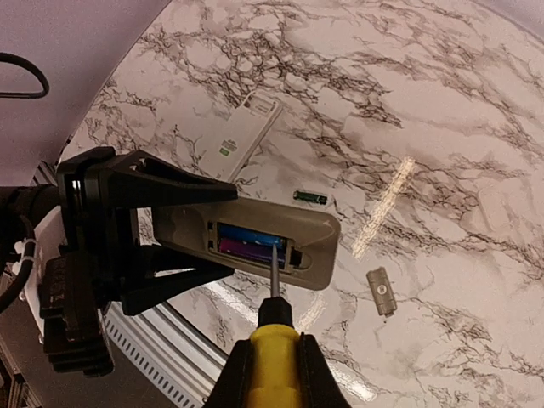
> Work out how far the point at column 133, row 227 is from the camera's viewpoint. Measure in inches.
7.6 in
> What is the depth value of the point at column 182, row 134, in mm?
441 mm
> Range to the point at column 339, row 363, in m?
0.321 m
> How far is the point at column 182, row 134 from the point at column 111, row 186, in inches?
12.7 in
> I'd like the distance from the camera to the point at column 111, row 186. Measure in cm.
13.9 cm
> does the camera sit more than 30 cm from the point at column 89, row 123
Yes
